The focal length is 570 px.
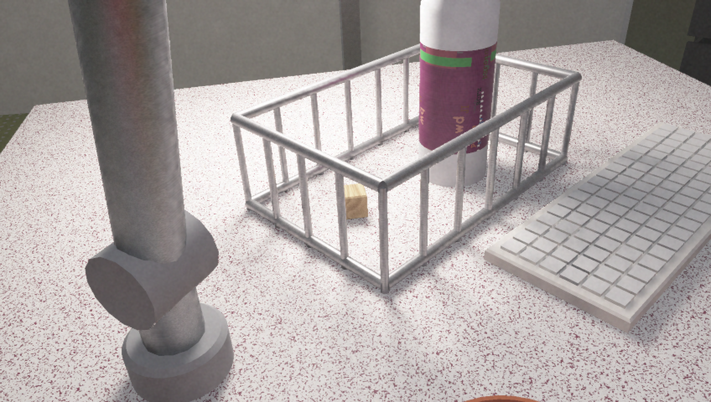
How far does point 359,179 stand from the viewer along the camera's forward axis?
0.437 meters

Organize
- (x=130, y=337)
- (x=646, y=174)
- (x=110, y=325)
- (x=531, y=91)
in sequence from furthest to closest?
(x=531, y=91) > (x=646, y=174) > (x=110, y=325) > (x=130, y=337)

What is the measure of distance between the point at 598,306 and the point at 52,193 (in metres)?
0.578

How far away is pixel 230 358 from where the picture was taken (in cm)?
41.2

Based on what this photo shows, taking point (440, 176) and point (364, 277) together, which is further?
point (440, 176)

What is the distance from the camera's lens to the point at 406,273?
1.600ft

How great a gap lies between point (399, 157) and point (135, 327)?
1.314ft

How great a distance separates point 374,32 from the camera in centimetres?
245.4

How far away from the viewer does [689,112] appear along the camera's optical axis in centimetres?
75.6

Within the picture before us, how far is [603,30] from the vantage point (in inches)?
100.13

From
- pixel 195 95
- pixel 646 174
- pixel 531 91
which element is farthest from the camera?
pixel 195 95

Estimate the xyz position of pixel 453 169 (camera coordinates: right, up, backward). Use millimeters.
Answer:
(104, 33, -610)

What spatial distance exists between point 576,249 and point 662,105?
402mm

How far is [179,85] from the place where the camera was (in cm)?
249.9

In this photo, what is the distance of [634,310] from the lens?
1.416 feet

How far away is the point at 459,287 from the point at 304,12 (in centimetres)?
210.7

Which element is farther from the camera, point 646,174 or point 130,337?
point 646,174

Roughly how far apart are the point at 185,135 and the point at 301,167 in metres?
0.332

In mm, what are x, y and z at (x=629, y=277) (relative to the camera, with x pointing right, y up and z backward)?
(219, -61, -459)

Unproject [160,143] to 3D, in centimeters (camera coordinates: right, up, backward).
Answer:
(-10.3, 3.0, -30.2)

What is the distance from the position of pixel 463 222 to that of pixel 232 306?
0.740ft

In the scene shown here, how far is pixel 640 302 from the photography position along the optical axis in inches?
17.25

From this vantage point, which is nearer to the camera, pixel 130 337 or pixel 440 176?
pixel 130 337
